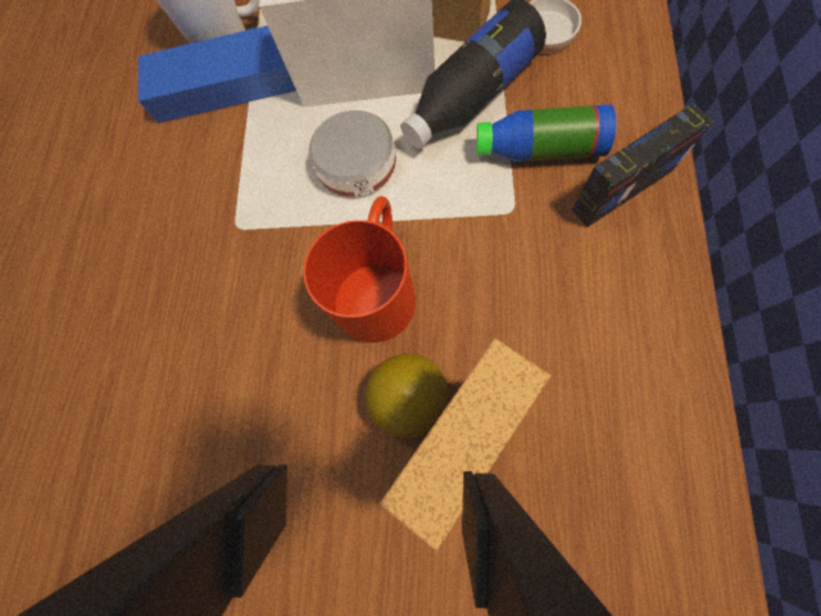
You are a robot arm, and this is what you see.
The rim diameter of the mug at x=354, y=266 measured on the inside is 3.0 inches.
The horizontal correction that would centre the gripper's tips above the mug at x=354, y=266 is 5.8 inches.
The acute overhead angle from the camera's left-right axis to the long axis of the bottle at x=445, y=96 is 47 degrees.
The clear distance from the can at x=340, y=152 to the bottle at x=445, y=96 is 0.4 inches.
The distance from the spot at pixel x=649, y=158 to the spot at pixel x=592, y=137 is 2.6 inches.
